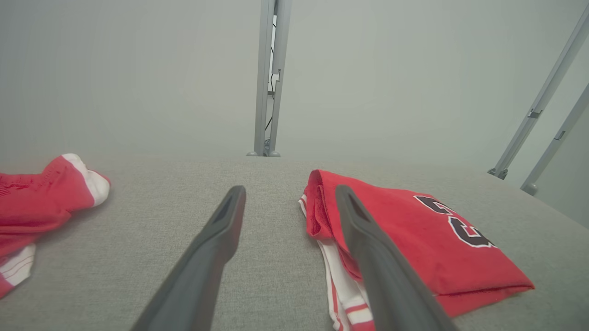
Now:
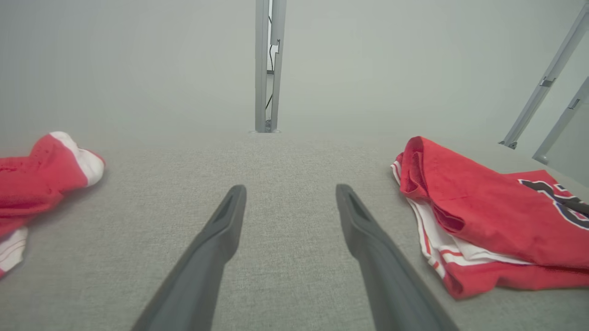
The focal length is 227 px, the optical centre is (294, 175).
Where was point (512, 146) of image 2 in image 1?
[503, 173]
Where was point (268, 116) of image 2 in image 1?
[267, 137]
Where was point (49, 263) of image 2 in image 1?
[55, 279]
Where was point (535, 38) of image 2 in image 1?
[521, 73]
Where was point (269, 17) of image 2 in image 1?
[272, 48]
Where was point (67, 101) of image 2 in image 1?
[75, 118]
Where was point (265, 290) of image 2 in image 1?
[254, 312]
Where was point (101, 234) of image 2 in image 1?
[104, 253]
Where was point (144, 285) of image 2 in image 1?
[142, 304]
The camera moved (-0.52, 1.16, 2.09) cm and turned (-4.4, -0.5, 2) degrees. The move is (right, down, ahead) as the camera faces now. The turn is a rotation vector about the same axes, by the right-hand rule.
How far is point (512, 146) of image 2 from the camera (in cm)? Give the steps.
Same point in image 1: (503, 173)
Lens distortion: too large to triangulate
Depth by eye ≈ 93.5 cm
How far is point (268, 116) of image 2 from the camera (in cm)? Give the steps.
Same point in image 1: (267, 137)
Lens distortion: small
With the camera's turn undone = (267, 137) rotated by (4.4, 0.5, -2) degrees = (267, 120)
Shift in y = 120 − 116 = 4 px, too small to triangulate
Depth by eye ≈ 72.0 cm
